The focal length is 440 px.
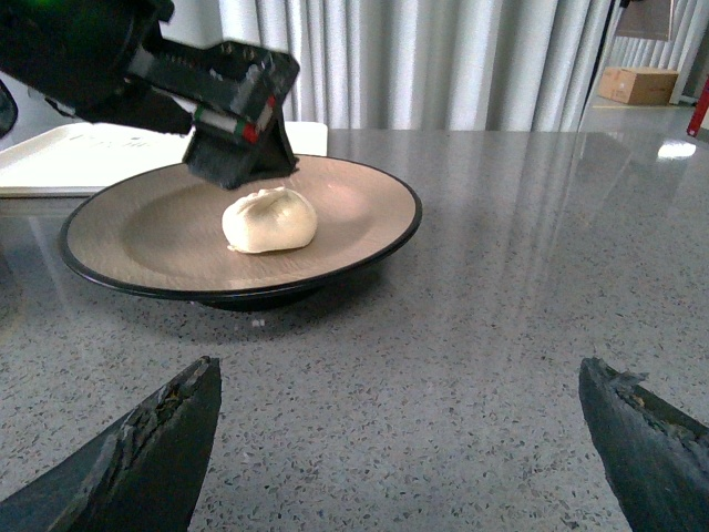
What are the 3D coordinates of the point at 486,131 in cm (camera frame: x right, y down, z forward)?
(21.2, -22.4, 70.4)

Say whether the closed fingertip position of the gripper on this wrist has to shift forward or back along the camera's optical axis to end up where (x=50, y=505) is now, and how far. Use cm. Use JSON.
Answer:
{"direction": "back", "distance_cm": 4.1}

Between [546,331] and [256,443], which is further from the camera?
[546,331]

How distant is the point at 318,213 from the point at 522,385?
0.625 ft

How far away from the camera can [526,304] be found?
27.9cm

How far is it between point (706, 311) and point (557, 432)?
16.2cm

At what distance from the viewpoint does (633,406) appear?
0.081 meters

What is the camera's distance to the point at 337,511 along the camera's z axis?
0.523ft

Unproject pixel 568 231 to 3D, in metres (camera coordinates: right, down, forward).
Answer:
(0.184, -0.035, 0.378)

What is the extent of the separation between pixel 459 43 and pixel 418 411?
621 mm

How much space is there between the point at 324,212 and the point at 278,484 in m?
0.210

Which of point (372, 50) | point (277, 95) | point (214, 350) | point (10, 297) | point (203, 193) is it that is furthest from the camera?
point (372, 50)

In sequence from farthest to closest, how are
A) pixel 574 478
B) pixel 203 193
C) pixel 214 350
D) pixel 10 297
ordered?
pixel 203 193 → pixel 10 297 → pixel 214 350 → pixel 574 478

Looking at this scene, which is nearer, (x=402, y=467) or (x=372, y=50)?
(x=402, y=467)

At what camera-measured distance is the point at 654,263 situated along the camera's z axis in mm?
330

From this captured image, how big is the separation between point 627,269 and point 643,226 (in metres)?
0.097

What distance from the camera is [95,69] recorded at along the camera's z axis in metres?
0.195

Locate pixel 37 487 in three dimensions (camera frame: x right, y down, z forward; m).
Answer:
(-0.045, 0.031, 0.062)

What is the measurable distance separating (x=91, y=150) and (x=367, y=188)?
0.425m

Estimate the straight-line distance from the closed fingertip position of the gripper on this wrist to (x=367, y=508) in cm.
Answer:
8.8

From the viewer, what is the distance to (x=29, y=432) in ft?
0.617

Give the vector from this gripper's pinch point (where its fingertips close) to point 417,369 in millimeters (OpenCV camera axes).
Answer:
(24, 28, 125)

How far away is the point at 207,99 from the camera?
195 millimetres

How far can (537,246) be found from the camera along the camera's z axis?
0.351 meters

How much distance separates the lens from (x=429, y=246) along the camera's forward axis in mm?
347

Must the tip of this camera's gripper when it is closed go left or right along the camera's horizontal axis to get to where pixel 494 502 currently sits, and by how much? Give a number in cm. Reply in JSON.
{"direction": "right", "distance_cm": 4.4}
